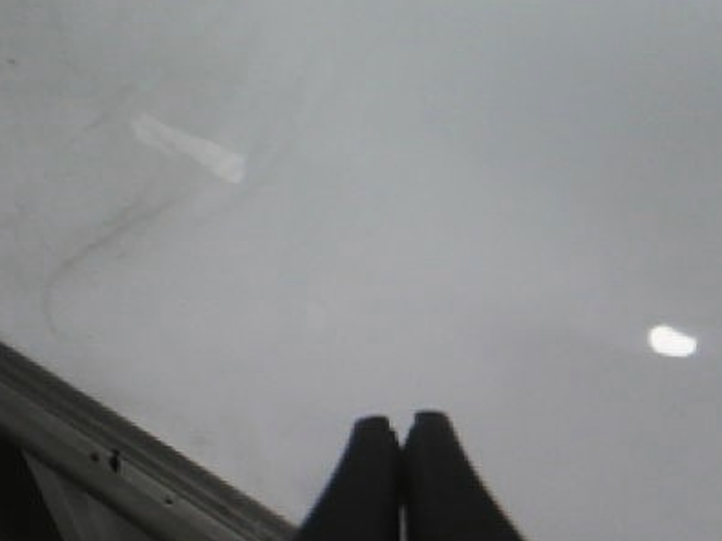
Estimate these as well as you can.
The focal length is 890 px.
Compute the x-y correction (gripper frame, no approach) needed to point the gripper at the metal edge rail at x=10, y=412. Left 3.9 in, down 2.0 in
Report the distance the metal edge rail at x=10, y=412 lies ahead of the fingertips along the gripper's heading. Approximately 4.0 in
